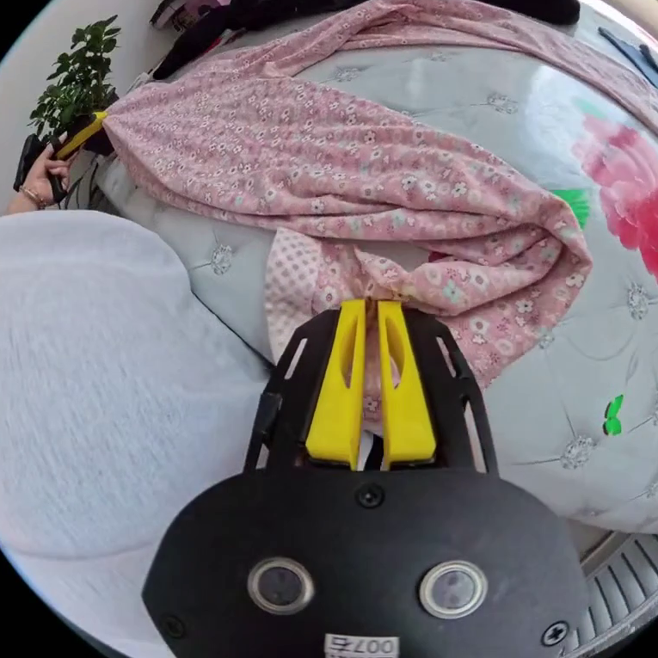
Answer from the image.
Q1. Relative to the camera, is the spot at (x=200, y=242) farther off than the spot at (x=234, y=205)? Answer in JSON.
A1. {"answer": true}

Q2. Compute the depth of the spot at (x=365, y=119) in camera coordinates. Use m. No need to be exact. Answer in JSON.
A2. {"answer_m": 0.15}

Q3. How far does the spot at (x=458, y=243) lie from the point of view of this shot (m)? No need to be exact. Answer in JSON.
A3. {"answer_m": 0.12}

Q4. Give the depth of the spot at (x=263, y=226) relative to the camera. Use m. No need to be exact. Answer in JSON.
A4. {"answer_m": 0.17}

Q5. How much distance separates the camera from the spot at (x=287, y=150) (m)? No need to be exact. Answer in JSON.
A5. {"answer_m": 0.17}

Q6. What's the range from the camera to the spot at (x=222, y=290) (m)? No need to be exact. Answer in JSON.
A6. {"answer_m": 0.19}

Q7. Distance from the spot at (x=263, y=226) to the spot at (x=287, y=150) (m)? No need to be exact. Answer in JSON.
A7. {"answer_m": 0.07}

